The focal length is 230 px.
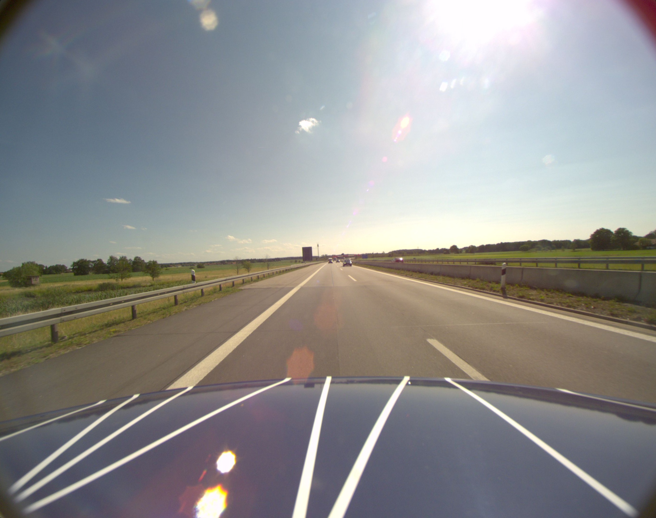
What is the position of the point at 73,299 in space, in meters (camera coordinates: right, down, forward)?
(-25.23, 3.70, 22.73)

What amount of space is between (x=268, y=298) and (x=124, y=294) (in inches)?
1064

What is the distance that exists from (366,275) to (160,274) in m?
83.4

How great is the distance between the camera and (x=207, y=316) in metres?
7.19

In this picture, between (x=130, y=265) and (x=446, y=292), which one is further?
(x=130, y=265)

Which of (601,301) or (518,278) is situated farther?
(518,278)

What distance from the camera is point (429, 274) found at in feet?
57.8

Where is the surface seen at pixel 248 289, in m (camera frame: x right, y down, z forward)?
(-4.80, 1.66, 13.61)

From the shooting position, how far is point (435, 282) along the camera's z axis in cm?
1451

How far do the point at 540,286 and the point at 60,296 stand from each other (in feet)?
115

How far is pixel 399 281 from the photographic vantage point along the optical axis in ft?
53.0

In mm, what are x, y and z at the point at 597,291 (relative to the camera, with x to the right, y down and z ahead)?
(7810, 880, 6710)

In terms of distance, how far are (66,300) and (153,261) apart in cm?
6571

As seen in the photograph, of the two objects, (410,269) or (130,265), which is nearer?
(410,269)

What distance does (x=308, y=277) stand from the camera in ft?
72.0

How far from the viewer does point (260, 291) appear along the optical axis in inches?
496

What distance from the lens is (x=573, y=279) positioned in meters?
7.41

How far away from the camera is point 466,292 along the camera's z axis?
424 inches

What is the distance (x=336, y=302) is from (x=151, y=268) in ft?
299

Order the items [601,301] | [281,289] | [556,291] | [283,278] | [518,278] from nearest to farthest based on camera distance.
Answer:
[601,301]
[556,291]
[518,278]
[281,289]
[283,278]

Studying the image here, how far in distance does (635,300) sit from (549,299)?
170 centimetres

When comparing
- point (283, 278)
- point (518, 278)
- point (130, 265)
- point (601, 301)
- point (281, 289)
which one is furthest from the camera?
point (130, 265)

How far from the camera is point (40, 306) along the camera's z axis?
2052 cm
